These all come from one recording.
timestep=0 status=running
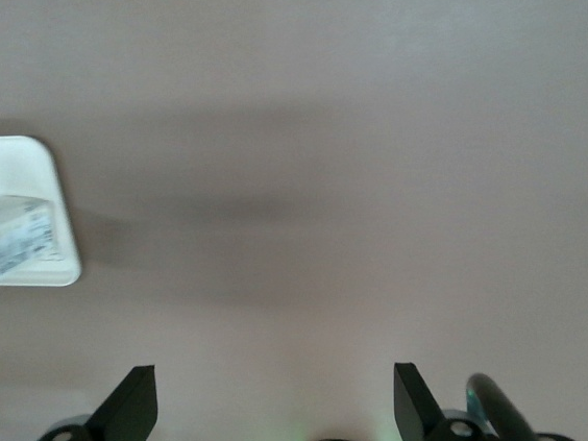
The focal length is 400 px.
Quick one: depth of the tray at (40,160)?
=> 53.3 cm or so.
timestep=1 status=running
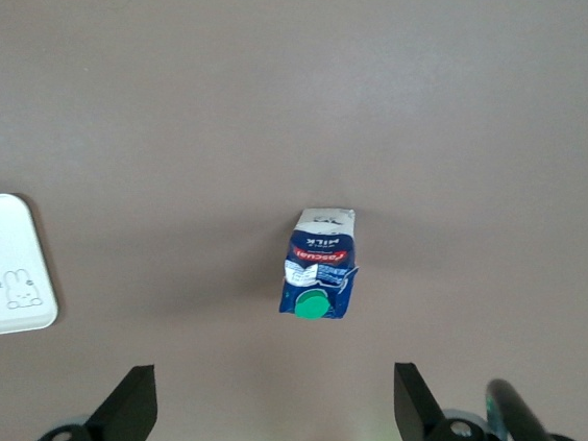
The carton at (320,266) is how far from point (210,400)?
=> roughly 40.2 cm
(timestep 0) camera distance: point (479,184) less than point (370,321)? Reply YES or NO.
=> YES
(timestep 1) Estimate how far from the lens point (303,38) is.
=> Roughly 53.8 cm.
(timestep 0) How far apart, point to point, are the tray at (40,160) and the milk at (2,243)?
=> I'd say 11.9 cm.
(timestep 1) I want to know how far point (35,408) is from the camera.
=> 69.3 cm from the camera.
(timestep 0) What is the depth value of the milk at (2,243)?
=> Approximately 48.3 cm.
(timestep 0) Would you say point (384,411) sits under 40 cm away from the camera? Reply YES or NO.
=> NO
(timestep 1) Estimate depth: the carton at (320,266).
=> It's roughly 39.2 cm from the lens.
